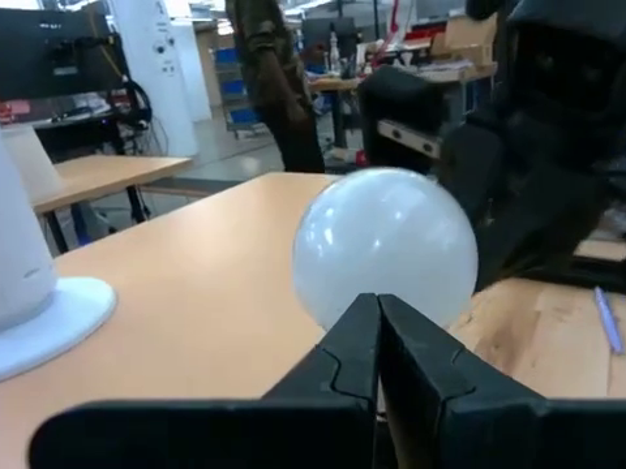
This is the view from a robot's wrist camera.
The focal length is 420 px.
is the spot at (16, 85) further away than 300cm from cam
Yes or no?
No

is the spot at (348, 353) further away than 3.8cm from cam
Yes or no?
Yes

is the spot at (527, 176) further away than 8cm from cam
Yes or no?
Yes

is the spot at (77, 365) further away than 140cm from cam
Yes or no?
No

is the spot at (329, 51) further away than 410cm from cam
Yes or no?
No

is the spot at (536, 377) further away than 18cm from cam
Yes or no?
Yes

